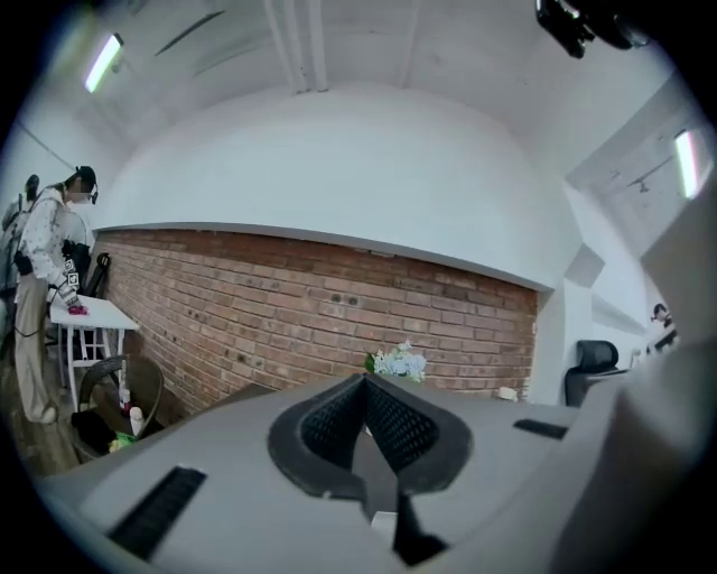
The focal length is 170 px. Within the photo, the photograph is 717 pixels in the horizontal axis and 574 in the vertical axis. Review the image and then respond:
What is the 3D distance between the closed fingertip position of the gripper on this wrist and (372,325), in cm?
59.5

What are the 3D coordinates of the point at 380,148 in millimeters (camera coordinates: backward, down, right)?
(-718, -711, 103)

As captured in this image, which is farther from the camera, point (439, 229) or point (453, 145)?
point (453, 145)

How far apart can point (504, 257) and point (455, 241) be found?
267 mm

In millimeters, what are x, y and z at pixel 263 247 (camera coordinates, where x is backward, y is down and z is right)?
(-751, -198, -470)

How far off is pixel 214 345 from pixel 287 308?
1.444 ft

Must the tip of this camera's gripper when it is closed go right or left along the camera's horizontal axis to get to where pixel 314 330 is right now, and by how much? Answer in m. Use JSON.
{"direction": "left", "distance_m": 0.200}

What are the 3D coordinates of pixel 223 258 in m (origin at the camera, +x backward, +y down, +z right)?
(-0.737, -0.153, -0.713)

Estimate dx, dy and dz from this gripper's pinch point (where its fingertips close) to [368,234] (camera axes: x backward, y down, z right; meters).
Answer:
(-0.511, -0.252, 0.022)

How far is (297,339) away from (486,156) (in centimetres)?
149.0

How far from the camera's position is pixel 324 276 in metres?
0.729

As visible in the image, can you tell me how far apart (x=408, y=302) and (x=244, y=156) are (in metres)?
1.201

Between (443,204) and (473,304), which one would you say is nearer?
(443,204)

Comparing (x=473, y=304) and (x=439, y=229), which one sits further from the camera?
(x=473, y=304)

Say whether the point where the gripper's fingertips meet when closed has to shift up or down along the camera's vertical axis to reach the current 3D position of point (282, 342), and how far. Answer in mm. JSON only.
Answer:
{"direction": "down", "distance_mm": 182}

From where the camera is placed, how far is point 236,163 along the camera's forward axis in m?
0.708

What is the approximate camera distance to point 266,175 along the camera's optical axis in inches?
26.79

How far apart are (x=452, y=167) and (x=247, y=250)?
1133 mm

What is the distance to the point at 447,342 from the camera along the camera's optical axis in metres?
0.683

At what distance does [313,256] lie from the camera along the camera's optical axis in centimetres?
74.6

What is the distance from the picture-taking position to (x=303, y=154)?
707 mm

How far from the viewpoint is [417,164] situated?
70.1cm

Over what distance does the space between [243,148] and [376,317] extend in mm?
1251

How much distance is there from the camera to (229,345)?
65.4 cm

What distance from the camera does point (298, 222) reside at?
2.062ft
